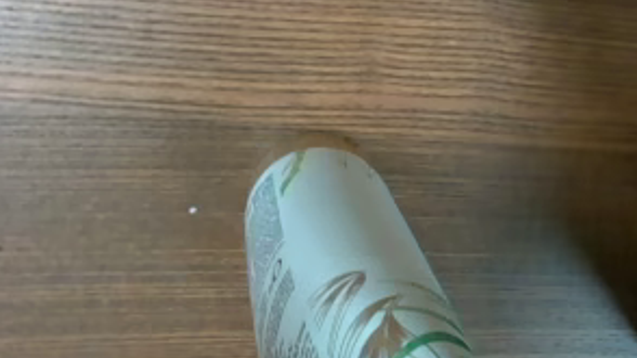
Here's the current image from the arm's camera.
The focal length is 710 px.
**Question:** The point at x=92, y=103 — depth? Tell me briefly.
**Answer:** Its depth is about 25.1 cm.

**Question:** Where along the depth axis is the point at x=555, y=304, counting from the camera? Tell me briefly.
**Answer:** Roughly 28.6 cm from the viewpoint.

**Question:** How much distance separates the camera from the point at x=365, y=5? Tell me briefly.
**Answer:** I'd estimate 24.7 cm.

